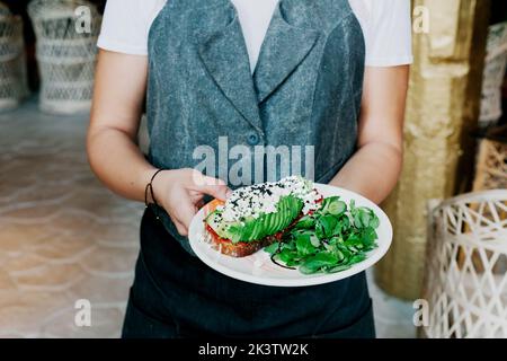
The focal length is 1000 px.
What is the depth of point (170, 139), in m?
1.468
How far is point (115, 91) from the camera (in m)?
1.488
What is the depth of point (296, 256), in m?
1.355
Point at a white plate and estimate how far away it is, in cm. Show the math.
Location: (281, 274)
Edges: (197, 256), (391, 238)
Apparent size = √((391 - 197)² + (256 - 238)²) = 195 px
Physical size ≈ 25.5 cm
Distance = focal length · physical size / apparent size = 1000 · 25.5 / 195 = 130.8 cm
